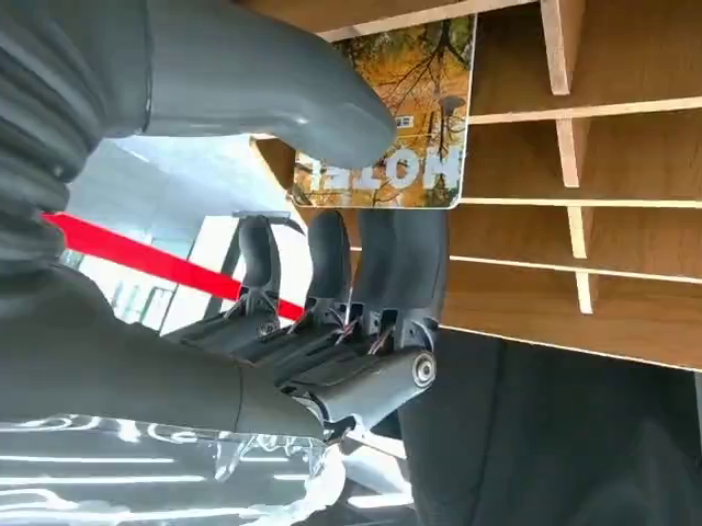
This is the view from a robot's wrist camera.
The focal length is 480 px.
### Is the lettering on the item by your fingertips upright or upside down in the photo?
Upside down

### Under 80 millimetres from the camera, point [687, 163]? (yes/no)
No

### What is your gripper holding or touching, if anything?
It is holding a flat, orange-toned printed item with a picture of trees on it.

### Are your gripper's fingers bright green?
No, they're dark grey.

